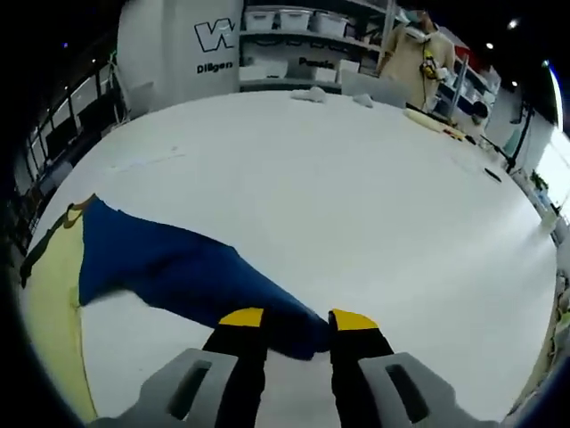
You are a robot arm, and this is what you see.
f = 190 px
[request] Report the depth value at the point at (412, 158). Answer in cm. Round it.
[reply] 33 cm
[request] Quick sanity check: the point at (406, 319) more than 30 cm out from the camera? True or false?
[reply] false
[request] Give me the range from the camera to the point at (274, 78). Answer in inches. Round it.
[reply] 56 in
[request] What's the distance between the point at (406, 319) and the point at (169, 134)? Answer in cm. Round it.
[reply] 57 cm
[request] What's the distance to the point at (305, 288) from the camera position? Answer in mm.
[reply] 147 mm
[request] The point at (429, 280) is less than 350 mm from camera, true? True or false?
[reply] true
